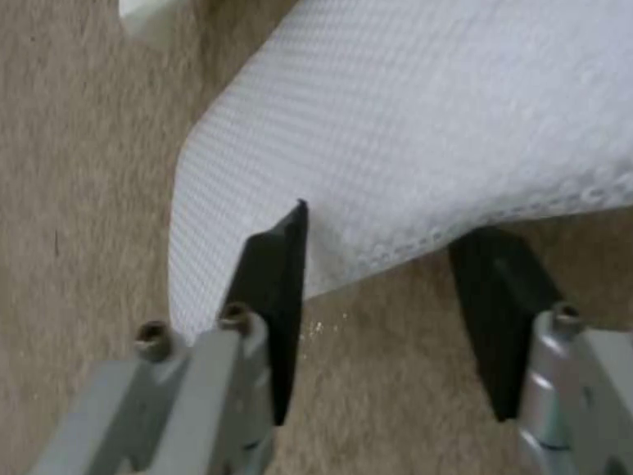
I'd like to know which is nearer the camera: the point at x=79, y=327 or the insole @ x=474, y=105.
The insole @ x=474, y=105.

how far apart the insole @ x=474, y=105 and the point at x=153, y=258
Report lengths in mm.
187 mm.

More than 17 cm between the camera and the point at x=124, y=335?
Yes.

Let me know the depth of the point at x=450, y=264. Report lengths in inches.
4.7 in.

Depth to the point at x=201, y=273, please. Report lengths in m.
0.179 m.

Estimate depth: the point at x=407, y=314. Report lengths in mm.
132 mm.

